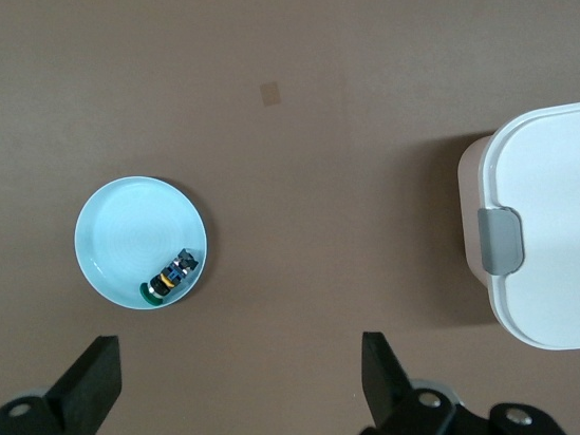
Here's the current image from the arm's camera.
Tell me the gap between the fingertips and the light blue plate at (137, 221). (Unit: centimeters)

44.0 cm.

